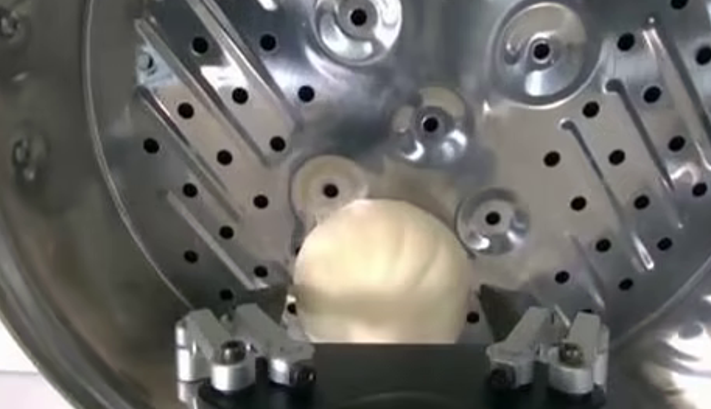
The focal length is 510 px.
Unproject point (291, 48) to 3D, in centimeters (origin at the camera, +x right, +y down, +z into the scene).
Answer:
(-2.5, -6.1, 19.8)

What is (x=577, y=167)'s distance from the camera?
21.4 centimetres

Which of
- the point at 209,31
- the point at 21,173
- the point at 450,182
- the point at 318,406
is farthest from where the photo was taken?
the point at 450,182

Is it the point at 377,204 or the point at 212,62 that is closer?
the point at 212,62

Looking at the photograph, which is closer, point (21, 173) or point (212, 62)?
point (21, 173)

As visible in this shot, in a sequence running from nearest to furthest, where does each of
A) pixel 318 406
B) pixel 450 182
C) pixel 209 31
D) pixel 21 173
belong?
pixel 318 406, pixel 21 173, pixel 209 31, pixel 450 182

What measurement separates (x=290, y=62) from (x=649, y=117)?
148 mm

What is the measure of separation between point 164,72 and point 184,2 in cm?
2.9

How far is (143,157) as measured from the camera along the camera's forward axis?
216 mm

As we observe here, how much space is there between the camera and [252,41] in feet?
0.647

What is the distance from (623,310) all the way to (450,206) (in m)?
0.096

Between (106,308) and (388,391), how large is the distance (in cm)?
11.7

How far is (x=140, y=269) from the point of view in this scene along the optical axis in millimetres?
225

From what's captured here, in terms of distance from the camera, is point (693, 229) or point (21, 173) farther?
point (693, 229)

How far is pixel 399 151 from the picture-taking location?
0.213 metres

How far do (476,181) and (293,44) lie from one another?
0.312 feet

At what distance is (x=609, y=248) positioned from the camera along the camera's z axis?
228 millimetres

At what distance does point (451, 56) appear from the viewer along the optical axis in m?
0.196

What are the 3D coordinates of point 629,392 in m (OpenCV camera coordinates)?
(0.115, 0.079, 0.216)

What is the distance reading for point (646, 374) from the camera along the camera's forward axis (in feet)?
0.706

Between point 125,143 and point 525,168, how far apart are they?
169 mm

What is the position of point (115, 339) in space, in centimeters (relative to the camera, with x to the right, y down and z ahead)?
(-9.0, 5.1, 19.5)

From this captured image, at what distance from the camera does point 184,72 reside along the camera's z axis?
0.666 ft
